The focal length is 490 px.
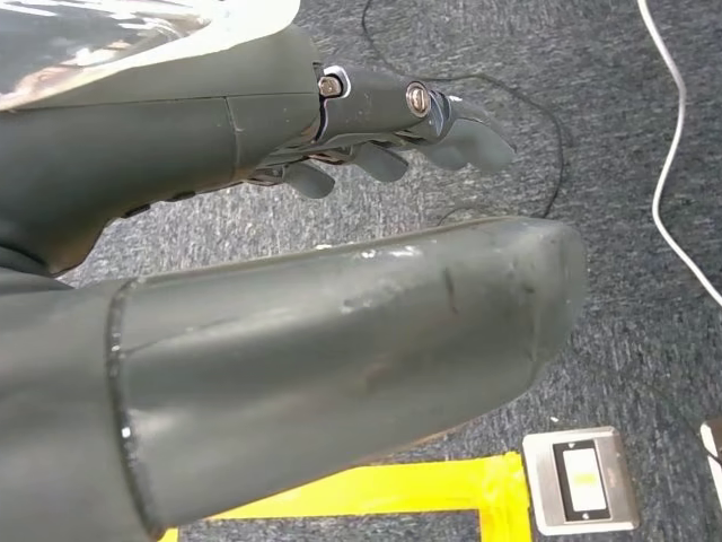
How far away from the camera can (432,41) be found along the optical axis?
0.855 meters

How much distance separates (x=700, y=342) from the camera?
0.593 meters

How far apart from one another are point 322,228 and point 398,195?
0.137 m

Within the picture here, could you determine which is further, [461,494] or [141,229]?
[141,229]

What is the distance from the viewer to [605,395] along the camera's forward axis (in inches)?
23.86

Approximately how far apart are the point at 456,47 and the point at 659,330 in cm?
56.2

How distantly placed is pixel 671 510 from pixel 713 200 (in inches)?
16.12

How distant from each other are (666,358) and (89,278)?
0.944 m

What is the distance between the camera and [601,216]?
67.7 centimetres

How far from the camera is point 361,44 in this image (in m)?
0.899

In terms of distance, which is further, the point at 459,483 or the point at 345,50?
the point at 345,50

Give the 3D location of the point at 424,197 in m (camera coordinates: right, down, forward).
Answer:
(0.101, -0.116, 0.765)

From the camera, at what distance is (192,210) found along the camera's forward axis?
894 mm

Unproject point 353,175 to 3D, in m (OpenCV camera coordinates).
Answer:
(-0.011, -0.158, 0.812)

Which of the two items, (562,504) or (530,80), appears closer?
(562,504)

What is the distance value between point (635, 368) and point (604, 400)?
2.29 inches

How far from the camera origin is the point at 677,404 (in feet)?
1.898

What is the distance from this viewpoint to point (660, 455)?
1.863ft

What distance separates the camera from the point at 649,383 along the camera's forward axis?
59.5cm

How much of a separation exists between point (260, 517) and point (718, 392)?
62.4 centimetres

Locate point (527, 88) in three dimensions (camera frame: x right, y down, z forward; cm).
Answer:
(27.0, -29.5, 77.3)
